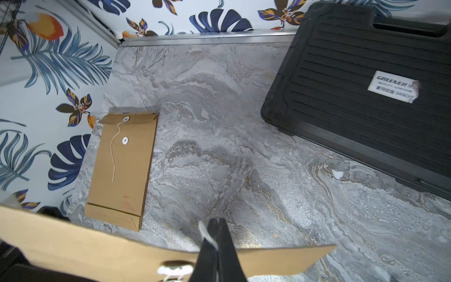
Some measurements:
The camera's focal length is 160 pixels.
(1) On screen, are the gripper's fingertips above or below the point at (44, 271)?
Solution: above
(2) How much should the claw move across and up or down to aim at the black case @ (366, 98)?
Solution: 0.279 m to the right, then 0.018 m up
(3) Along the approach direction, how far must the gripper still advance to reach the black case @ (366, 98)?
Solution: approx. 0.239 m
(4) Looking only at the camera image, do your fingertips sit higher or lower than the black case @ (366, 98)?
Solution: lower
